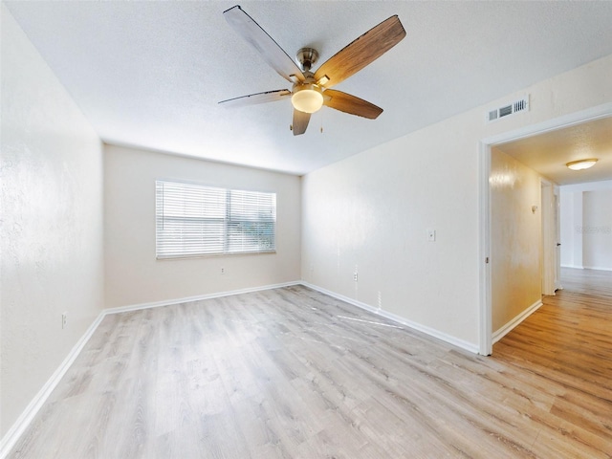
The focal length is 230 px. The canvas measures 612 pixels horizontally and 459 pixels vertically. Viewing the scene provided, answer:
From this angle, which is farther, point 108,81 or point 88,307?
point 88,307

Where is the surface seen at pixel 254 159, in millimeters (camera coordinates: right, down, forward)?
(-854, -1173, 3840)

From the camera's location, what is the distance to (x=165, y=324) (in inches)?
114

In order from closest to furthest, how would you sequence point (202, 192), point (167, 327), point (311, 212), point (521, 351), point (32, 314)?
point (32, 314), point (521, 351), point (167, 327), point (202, 192), point (311, 212)

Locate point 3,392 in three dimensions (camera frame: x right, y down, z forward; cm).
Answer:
(-163, 88, 124)

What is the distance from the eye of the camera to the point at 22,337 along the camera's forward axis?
142 cm

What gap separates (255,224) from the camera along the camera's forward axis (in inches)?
180

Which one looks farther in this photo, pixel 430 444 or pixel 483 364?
pixel 483 364

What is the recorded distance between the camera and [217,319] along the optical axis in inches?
121

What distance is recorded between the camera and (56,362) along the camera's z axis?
71.9 inches

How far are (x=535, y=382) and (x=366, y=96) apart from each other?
8.90ft

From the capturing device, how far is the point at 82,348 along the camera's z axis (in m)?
2.29

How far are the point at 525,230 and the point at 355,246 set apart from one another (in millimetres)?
2297

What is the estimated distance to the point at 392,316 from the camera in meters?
3.07

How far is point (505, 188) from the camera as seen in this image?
8.86 ft

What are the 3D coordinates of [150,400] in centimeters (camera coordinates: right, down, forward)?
(-109, 120, 161)

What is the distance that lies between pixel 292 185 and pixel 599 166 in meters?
4.95

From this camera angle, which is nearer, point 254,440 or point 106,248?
point 254,440

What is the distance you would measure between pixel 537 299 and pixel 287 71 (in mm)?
4663

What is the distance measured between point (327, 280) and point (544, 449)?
319 cm

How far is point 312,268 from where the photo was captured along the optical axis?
4.73m

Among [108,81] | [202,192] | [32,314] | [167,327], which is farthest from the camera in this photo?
[202,192]

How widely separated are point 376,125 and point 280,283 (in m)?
3.44
